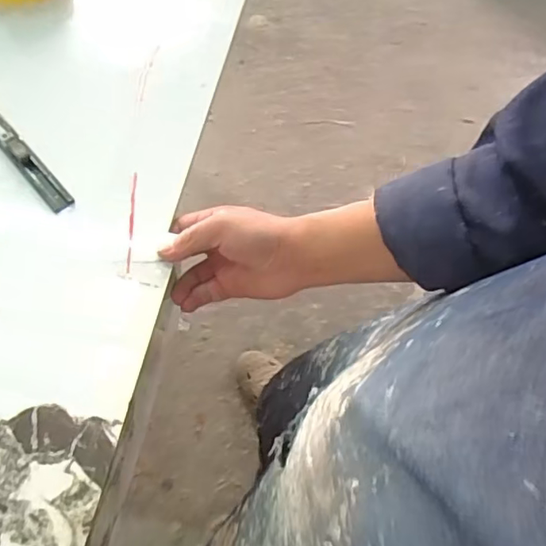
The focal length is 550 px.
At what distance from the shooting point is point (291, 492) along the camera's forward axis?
409mm

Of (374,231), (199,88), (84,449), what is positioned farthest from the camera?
(199,88)

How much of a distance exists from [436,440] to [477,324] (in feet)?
0.207

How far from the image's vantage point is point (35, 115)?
0.523m

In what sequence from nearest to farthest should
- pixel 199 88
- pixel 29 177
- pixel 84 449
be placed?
pixel 84 449 < pixel 29 177 < pixel 199 88

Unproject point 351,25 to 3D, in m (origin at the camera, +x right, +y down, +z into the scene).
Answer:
(0.296, -0.952, 2.214)

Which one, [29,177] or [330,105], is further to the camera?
[330,105]

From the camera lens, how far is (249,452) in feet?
4.200

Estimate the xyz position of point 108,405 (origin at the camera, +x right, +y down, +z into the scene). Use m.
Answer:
(-0.123, 0.099, 0.400)

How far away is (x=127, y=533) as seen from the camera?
111.6 cm

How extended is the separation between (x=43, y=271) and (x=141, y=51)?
305 mm

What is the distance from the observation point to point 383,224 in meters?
0.435

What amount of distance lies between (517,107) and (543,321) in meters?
0.212

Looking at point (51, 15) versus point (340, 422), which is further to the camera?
point (51, 15)

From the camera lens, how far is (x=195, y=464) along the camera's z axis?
1.246 metres

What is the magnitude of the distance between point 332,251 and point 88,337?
0.206m

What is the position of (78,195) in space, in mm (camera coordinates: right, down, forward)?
(-175, -70, 485)

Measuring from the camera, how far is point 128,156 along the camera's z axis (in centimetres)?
52.3

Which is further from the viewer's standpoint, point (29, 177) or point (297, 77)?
point (297, 77)

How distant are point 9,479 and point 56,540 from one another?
53 millimetres

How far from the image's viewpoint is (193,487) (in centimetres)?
121.6

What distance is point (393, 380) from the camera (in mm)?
293

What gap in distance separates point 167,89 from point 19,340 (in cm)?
30.7
